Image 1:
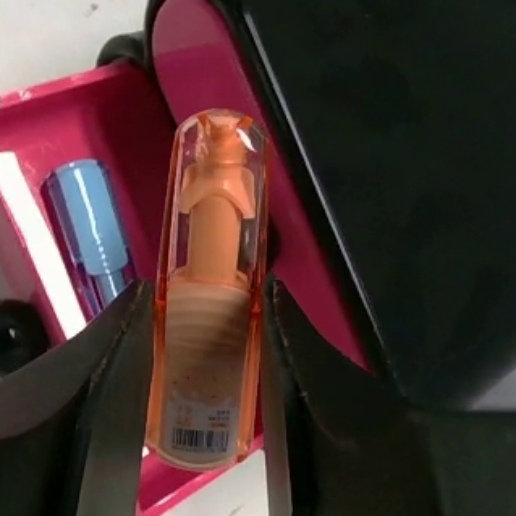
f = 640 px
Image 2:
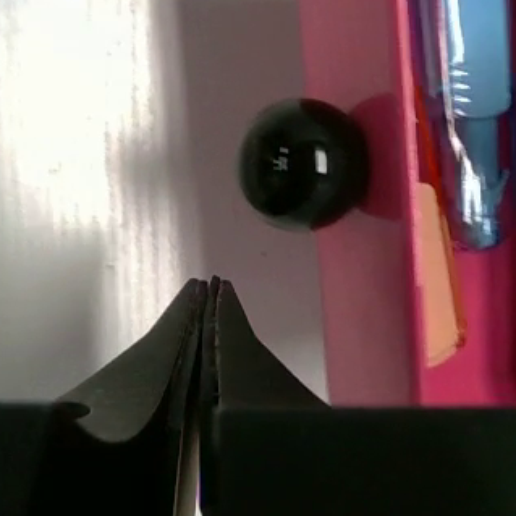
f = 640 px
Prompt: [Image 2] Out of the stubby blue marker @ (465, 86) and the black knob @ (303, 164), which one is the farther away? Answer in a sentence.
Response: For the stubby blue marker @ (465, 86) versus the black knob @ (303, 164), the deeper object is the stubby blue marker.

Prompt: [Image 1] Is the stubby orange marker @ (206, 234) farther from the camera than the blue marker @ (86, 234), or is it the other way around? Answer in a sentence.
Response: Between the stubby orange marker @ (206, 234) and the blue marker @ (86, 234), the more distant from the lens is the blue marker.

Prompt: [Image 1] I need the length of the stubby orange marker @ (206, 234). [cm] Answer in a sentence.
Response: Tip to tip, the stubby orange marker @ (206, 234) measures about 8.1 cm.

